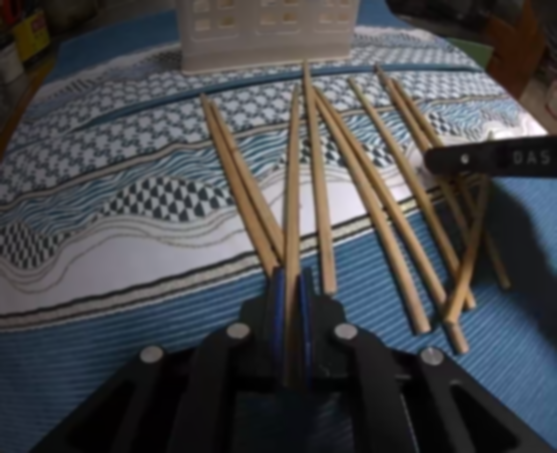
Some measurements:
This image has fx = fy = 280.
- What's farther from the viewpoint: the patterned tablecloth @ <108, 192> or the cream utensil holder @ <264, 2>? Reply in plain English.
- The cream utensil holder is the more distant one.
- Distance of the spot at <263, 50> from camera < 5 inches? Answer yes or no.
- no
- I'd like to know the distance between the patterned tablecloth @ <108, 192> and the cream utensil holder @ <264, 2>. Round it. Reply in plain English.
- Just about 8 inches.
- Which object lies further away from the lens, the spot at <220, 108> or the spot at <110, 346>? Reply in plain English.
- The spot at <220, 108> is further away.
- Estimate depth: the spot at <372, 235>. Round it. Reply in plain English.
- Somewhere near 6 inches.
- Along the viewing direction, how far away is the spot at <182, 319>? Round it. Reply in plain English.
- Estimated at 5 inches.
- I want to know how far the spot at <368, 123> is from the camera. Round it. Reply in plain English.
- Approximately 8 inches.
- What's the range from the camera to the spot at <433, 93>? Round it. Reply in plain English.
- Roughly 10 inches from the viewpoint.
